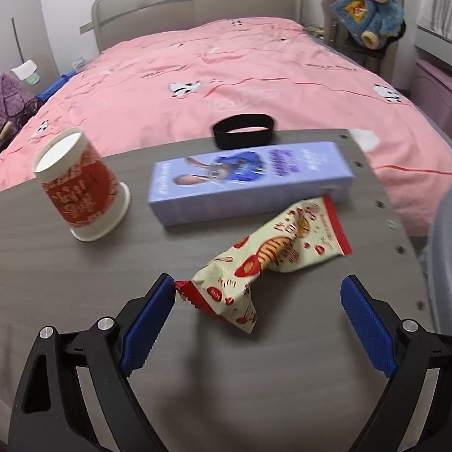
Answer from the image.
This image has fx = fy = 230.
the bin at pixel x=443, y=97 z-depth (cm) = 115
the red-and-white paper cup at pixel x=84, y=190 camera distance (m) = 0.14
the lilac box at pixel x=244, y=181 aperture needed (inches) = 2
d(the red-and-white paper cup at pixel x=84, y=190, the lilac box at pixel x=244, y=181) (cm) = 12
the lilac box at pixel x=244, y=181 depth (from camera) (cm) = 16
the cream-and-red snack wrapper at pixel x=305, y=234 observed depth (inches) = 6
